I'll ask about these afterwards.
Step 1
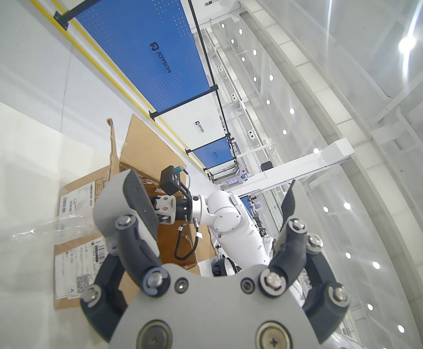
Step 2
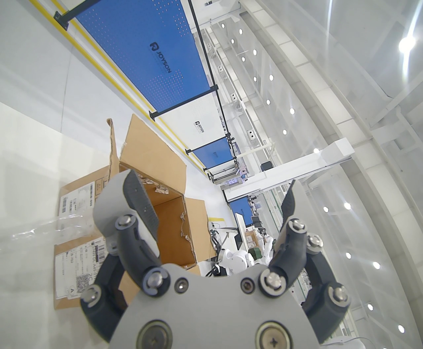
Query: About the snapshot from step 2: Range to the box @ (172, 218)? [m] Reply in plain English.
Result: The box @ (172, 218) is at a depth of 0.55 m.
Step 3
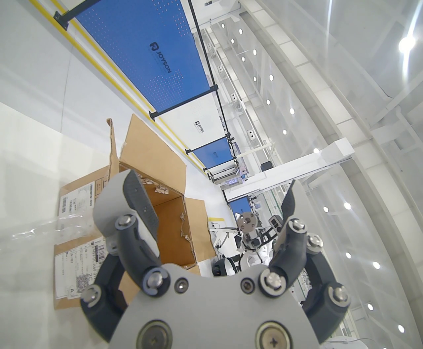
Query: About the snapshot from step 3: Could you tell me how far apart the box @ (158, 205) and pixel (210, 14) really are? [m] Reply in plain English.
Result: From the box @ (158, 205) to pixel (210, 14) it is 9.38 m.
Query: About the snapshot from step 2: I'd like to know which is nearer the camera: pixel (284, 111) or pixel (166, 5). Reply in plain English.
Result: For pixel (284, 111) versus pixel (166, 5), closer to the camera is pixel (166, 5).
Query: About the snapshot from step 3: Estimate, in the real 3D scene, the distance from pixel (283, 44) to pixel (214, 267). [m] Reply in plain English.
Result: Straight-line distance, pixel (283, 44) to pixel (214, 267): 7.60 m.
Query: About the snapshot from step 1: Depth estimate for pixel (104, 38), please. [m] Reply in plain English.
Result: In camera coordinates, pixel (104, 38) has a depth of 1.50 m.
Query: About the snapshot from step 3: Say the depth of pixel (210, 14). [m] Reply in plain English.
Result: Pixel (210, 14) sits 6.59 m from the camera.
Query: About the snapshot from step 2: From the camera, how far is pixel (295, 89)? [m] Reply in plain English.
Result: The distance between the lens and pixel (295, 89) is 5.78 m.
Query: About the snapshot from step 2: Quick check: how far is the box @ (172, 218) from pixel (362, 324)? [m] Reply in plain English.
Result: The segment joining the box @ (172, 218) and pixel (362, 324) has a length of 8.32 m.
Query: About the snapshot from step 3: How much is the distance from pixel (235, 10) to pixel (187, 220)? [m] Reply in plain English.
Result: Measured point to point, pixel (235, 10) and pixel (187, 220) are 9.94 m apart.
